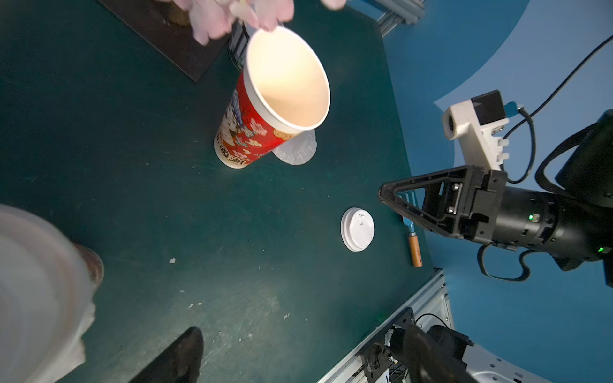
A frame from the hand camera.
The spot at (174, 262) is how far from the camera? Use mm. It's 267 millimeters away.
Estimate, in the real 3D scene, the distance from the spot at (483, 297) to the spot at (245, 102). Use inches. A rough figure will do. They're about 29 inches apart.
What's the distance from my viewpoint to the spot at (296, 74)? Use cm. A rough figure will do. About 20 centimeters.
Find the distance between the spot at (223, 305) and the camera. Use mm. The depth is 296 millimeters.
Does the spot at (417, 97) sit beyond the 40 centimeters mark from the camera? yes
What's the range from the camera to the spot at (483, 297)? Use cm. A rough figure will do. The camera is 58 centimeters from the spot at (483, 297).
